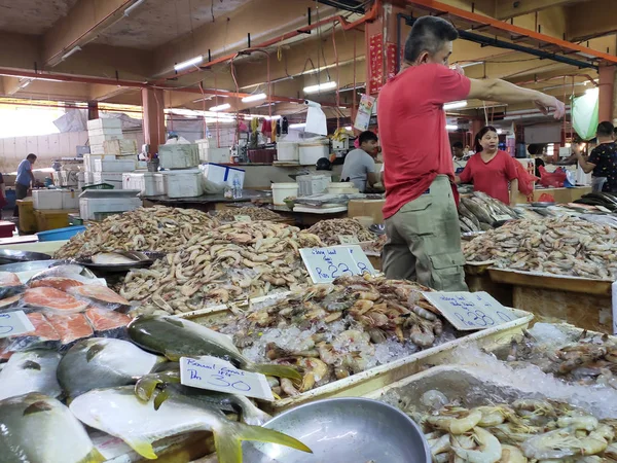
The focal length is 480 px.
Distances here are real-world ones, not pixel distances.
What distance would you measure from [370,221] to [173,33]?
974 centimetres

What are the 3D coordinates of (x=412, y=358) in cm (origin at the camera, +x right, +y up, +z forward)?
(35, -43, 163)

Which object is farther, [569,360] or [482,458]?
[569,360]

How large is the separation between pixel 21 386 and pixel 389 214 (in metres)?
2.31

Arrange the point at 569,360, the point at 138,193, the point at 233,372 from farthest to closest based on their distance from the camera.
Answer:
the point at 138,193
the point at 569,360
the point at 233,372

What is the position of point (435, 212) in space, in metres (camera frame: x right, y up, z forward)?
(0.77, 0.12, 2.94)

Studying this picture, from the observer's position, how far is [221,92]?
53.1ft

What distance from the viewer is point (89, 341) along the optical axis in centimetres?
142

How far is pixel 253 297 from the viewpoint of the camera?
8.29ft

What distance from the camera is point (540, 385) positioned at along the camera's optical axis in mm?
1461

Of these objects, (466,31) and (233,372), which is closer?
(233,372)

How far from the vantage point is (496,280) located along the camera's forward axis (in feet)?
11.0

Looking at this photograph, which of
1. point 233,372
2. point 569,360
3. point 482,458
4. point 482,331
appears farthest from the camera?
point 482,331

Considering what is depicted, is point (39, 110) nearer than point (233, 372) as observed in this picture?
No

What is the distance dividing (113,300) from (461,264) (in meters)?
2.03

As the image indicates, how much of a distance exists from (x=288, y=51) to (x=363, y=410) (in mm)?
13209

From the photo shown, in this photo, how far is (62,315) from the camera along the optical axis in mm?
1796

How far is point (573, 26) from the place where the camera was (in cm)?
1020

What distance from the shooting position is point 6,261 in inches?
118

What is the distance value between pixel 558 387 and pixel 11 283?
2209 millimetres

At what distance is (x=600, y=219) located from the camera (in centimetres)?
418

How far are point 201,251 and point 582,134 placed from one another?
11.3m

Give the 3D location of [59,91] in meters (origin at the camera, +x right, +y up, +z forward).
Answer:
(-8.97, 5.05, 17.45)
